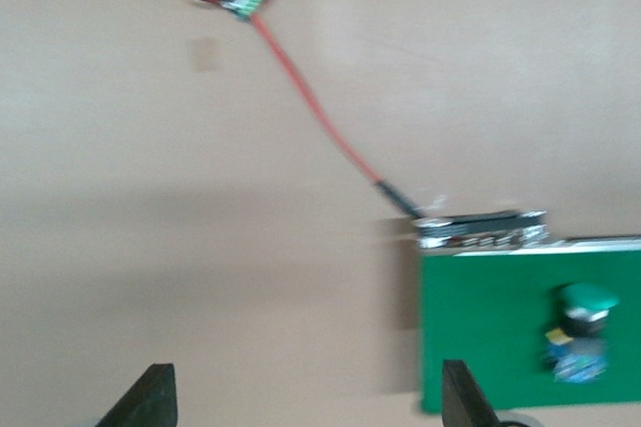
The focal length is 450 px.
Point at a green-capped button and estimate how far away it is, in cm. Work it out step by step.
Position in the image: (588, 296)
Opposite edges: (564, 292), (618, 302)
Apparent size = sqrt((618 - 564)^2 + (302 - 292)^2) = 55 px
Real size ≈ 5.0 cm
Distance from the camera = focal length * real size / apparent size = 450 * 5.0 / 55 = 40.9 cm
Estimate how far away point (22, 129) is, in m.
0.416
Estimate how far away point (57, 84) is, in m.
0.410
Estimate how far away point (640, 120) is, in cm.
43.8
